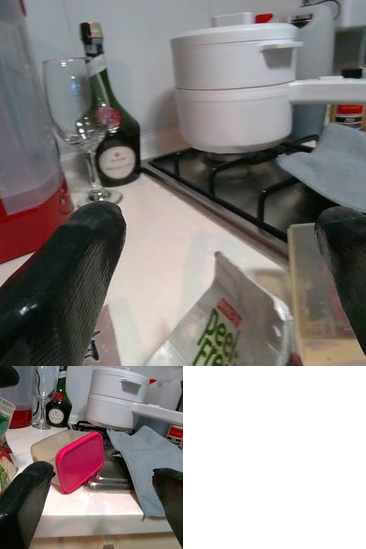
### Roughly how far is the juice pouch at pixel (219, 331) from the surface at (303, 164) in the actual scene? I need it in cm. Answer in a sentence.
The 3D distance between the juice pouch at pixel (219, 331) and the surface at (303, 164) comes to 28.2 centimetres.

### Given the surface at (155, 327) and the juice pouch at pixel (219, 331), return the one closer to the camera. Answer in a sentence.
Of the surface at (155, 327) and the juice pouch at pixel (219, 331), nearest the camera position is the juice pouch at pixel (219, 331).

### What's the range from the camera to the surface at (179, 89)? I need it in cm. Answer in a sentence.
Seen from the camera, the surface at (179, 89) lies at a depth of 46.6 centimetres.

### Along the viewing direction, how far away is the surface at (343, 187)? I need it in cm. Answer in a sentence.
Looking through the camera, the surface at (343, 187) is about 32.4 centimetres away.

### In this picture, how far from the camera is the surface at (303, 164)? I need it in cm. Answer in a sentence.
The surface at (303, 164) sits 37.9 centimetres from the camera.

